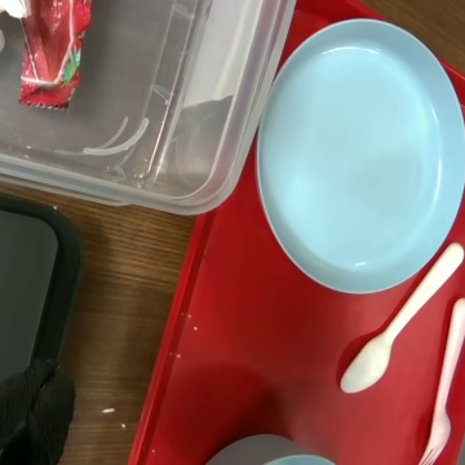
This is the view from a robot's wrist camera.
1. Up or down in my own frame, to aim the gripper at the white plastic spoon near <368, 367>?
down
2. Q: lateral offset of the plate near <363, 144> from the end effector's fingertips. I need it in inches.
right: 2.6
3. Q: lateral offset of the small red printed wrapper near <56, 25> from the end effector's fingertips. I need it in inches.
left: 4.0
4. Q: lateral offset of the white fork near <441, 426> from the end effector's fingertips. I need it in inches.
right: 5.9
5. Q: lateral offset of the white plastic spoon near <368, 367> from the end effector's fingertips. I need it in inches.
right: 2.9
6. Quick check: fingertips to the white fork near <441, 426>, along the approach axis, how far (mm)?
187
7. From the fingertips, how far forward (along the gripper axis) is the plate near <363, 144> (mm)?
232
